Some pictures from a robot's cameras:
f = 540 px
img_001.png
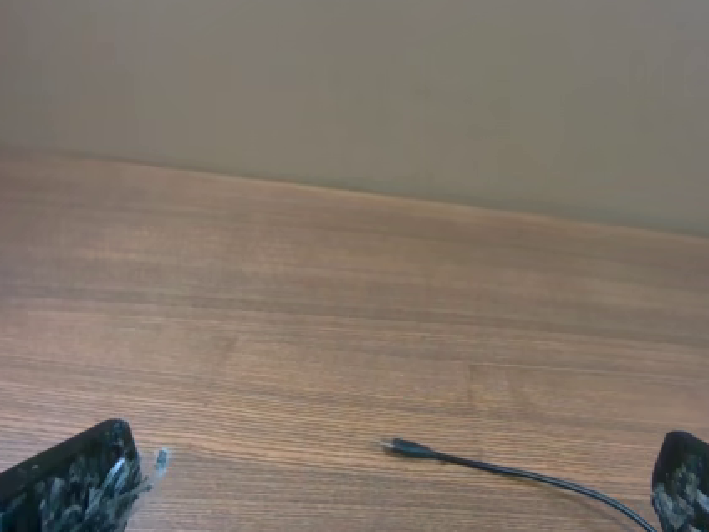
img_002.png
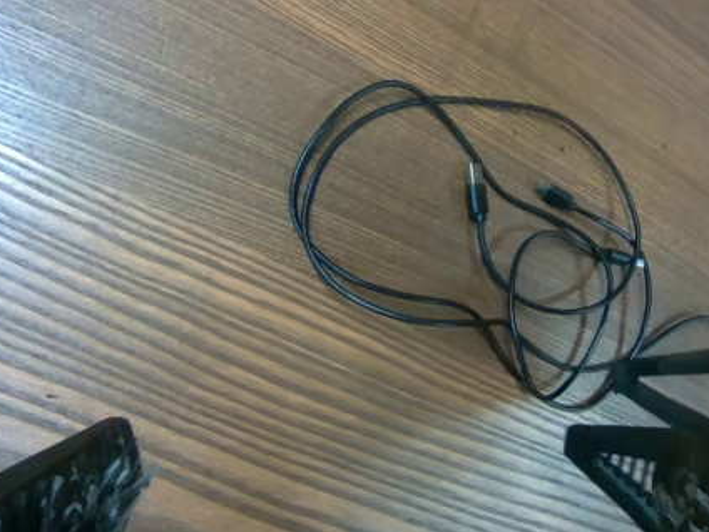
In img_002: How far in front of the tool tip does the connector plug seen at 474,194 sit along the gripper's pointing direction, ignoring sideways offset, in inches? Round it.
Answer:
9
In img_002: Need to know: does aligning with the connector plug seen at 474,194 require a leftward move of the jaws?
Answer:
Nope.
